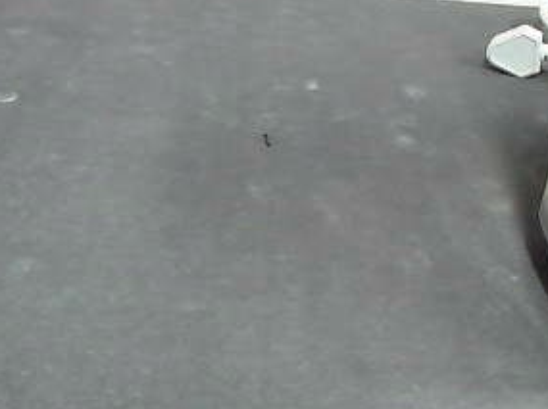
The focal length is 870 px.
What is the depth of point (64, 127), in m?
0.461
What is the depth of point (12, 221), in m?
0.382
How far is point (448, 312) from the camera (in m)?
0.362
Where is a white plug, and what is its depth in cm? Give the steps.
Pixel: (520, 50)
Opposite edges: (522, 24), (539, 72)
Size in the image = sqrt((539 - 522)**2 + (72 - 24)**2) = 51 px
True size ~ 3.4 cm
Depth = focal length * true size / size in the image = 870 * 3.4 / 51 = 58.0 cm
